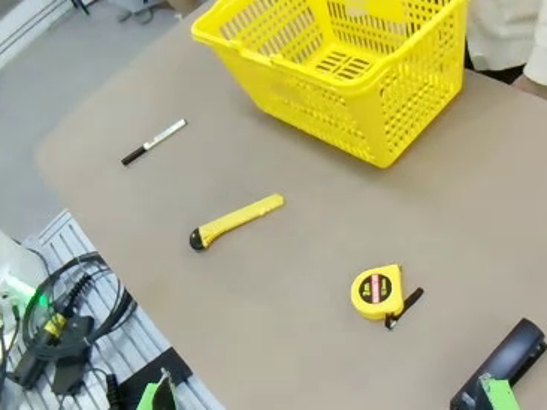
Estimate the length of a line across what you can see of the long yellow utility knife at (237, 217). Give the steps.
Real size ≈ 14.0 cm
Endpoints: (190, 244), (277, 195)
Size in pixels = √((277 − 190)² + (244 − 195)²) = 100 px
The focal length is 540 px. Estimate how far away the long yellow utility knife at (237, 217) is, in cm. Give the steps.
Distance = focal length × real size ÷ size in pixels = 540 × 14.0 ÷ 100 = 75.6 cm
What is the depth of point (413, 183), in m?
0.707
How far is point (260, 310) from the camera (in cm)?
66.6
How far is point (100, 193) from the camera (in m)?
0.903
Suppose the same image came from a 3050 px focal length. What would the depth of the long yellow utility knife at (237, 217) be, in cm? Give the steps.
Distance = focal length × real size ÷ size in pixels = 3050 × 14.0 ÷ 100 = 427.0 cm
